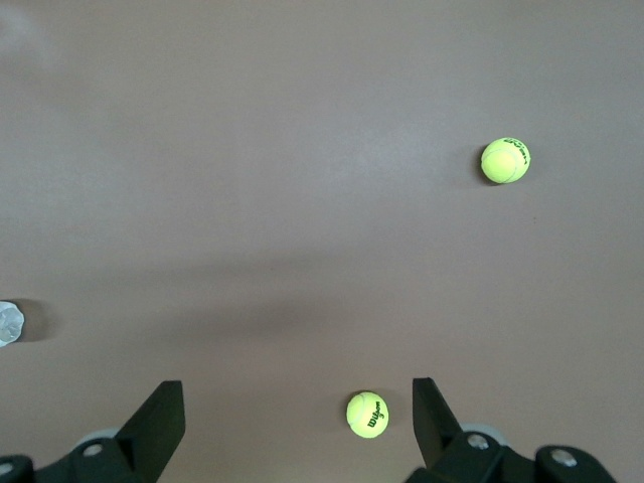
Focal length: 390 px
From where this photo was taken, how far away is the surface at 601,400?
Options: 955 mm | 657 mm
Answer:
657 mm
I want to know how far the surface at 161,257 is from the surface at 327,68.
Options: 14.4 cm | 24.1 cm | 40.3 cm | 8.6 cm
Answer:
40.3 cm
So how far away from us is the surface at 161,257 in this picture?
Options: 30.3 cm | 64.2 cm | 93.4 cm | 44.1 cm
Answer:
64.2 cm
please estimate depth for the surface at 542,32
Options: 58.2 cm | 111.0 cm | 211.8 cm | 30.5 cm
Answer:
58.2 cm
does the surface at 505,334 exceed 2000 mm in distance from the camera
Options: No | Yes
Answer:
No
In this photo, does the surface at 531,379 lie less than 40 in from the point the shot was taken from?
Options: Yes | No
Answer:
Yes
